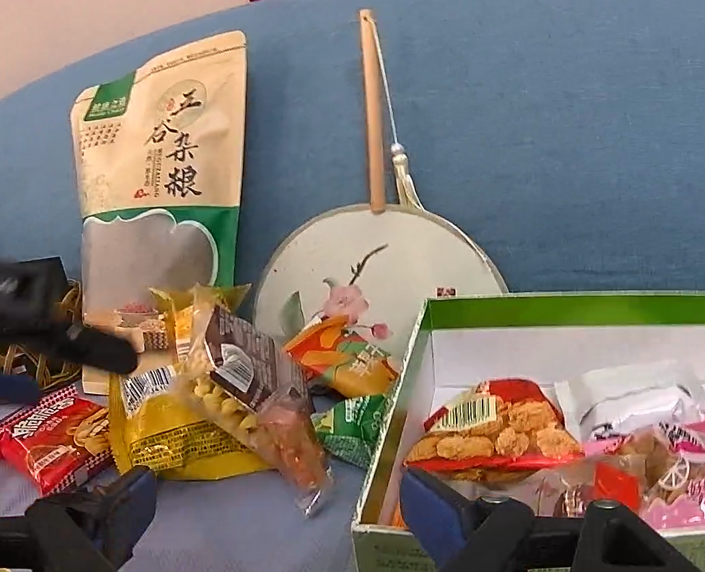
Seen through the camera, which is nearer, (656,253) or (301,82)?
(656,253)

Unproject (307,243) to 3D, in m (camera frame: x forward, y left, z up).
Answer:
(0.375, 0.033, 0.032)

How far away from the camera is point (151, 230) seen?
358 millimetres

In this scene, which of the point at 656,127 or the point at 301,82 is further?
the point at 301,82

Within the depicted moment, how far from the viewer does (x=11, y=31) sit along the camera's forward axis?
1.789ft

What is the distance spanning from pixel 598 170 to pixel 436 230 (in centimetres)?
12.7

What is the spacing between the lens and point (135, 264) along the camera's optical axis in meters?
0.360

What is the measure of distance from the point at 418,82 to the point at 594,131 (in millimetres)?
134

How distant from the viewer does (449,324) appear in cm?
33.6

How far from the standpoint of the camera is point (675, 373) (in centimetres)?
26.8

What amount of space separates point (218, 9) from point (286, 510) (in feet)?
1.582

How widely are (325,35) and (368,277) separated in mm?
206

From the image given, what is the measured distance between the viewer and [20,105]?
49.6 cm

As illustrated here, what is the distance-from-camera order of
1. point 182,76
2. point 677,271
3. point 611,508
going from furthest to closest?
1. point 182,76
2. point 677,271
3. point 611,508

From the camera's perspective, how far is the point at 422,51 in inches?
14.29

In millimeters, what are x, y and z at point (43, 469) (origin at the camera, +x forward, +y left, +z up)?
(247, 183, -106)

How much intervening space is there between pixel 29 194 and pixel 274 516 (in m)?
0.452

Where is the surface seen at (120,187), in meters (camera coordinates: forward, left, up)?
(0.365, 0.178, 0.082)

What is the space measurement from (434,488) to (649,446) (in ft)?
0.441

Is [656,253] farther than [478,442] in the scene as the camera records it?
Yes

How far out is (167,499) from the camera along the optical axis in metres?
0.254

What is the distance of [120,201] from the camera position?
36.2cm

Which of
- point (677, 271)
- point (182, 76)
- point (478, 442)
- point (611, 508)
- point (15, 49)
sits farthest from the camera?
point (15, 49)
